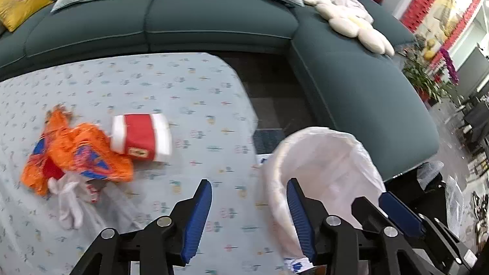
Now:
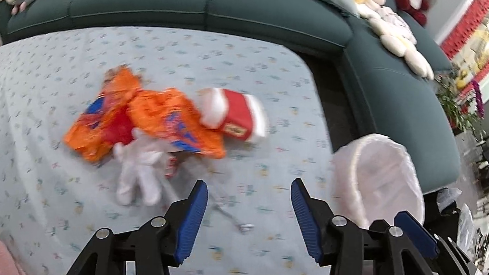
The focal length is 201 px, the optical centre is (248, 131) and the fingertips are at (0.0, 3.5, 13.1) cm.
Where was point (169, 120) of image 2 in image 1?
[78, 154]
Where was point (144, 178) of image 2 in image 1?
[72, 206]
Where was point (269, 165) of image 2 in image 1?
[181, 181]
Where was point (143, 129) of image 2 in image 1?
[59, 165]
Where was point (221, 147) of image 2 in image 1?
[130, 170]
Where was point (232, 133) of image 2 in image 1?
[138, 156]
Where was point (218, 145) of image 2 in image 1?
[127, 169]
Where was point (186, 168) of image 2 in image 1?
[106, 192]
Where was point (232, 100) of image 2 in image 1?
[133, 124]
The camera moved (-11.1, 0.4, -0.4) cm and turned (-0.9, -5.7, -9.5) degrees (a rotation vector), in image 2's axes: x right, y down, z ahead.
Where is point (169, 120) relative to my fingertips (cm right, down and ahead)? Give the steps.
Match in image 1: (78, 154)
Lens distortion: too large to triangulate
Depth by eye ≈ 20.7 cm
Right of the camera ≈ -8.6 cm
Down from the camera ≈ -1.1 cm
From the fingertips = (right, down, depth) - fingertips = (-8.6, -1.1, 20.7) - (0.0, 3.5, 13.1) = (-8.6, -4.6, 7.6) cm
Between the fingers? no
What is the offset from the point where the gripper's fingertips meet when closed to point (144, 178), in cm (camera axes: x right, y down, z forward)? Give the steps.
Match in image 1: (72, 206)
Lens distortion: too large to triangulate
Depth by eye ≈ 20.5 cm
Right of the camera ≈ -12.0 cm
Down from the camera ≈ 5.5 cm
From the fingertips = (right, down, depth) - fingertips = (-12.0, 5.5, 20.5) - (0.0, 3.5, 13.1) = (-12.0, 2.0, 7.4) cm
Between the fingers? no
